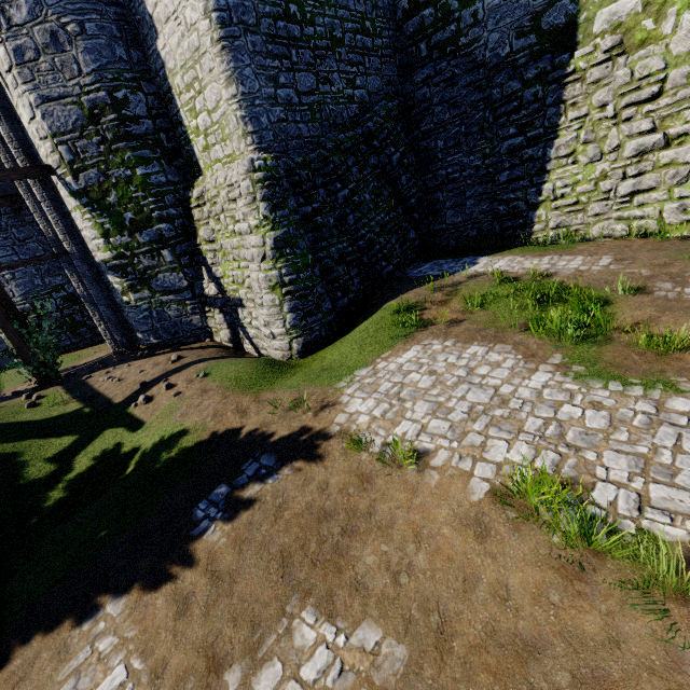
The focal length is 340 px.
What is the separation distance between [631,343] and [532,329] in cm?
173

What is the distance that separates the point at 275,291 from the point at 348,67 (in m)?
8.56

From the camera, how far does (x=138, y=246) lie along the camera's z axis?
12656 millimetres

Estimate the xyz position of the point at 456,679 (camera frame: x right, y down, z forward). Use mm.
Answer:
(1030, 3091, 3186)

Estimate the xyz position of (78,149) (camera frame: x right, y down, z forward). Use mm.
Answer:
(-8786, -6443, 11359)

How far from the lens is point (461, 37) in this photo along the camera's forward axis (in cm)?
1220

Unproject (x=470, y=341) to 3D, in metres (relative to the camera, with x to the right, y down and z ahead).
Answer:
(2.88, -0.09, 7.91)

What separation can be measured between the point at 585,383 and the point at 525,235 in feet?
28.4

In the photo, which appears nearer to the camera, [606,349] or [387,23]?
[606,349]

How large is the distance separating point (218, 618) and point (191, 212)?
1227cm

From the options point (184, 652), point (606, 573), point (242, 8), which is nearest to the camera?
point (606, 573)

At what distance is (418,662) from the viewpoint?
3395 millimetres

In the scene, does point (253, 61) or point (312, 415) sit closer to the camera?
point (312, 415)

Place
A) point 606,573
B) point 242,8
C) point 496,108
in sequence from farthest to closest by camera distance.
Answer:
point 496,108, point 242,8, point 606,573

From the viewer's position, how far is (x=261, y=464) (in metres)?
6.32

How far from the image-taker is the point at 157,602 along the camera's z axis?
4.64 metres

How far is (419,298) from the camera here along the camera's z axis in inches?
404

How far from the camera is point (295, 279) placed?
386 inches

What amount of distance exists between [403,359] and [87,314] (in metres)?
21.2

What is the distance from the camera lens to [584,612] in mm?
3182

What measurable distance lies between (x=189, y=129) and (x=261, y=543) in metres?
12.5

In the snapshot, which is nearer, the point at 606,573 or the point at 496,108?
the point at 606,573

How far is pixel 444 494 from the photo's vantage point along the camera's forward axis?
15.3 feet
